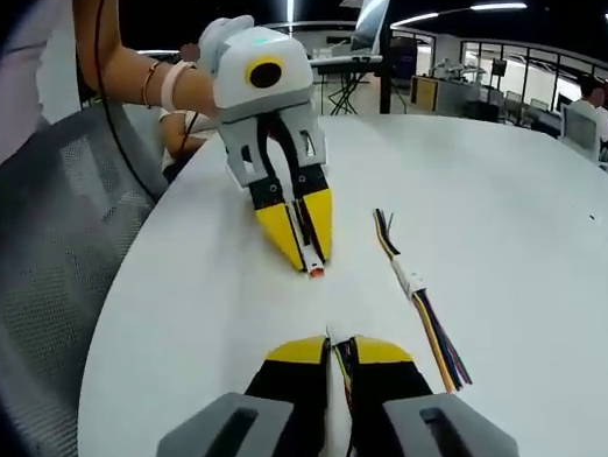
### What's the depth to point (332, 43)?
477.0 cm

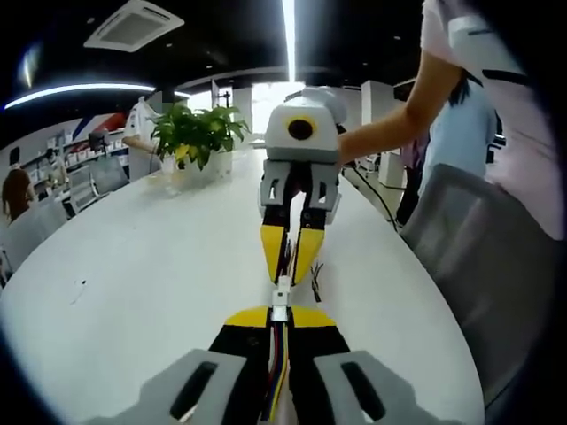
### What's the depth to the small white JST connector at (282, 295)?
12.6 cm

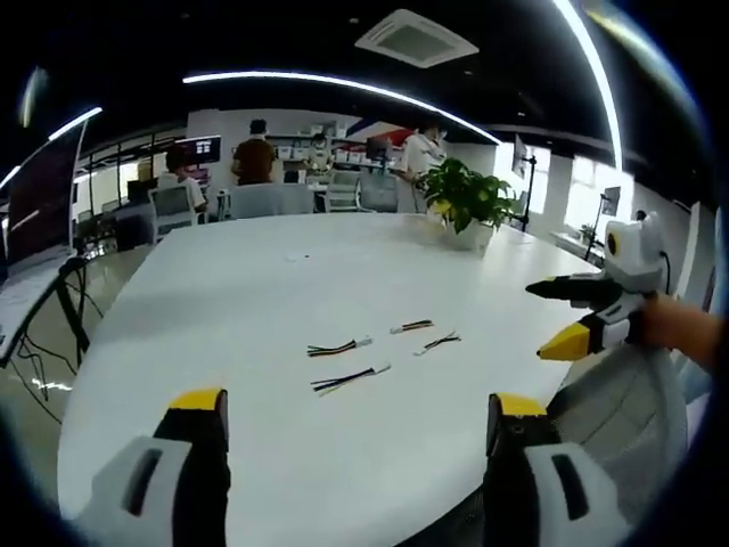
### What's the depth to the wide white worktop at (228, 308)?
37.4 cm

